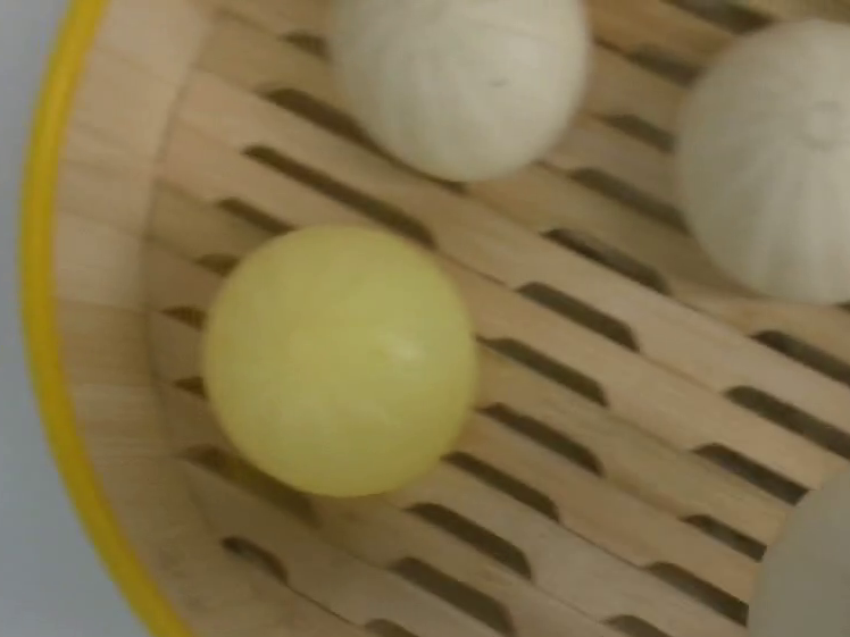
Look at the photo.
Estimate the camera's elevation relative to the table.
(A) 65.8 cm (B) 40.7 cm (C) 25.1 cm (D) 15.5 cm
C
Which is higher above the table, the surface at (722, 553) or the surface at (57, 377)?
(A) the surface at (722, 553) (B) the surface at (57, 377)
B
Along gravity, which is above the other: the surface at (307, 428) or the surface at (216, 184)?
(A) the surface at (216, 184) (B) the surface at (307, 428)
B
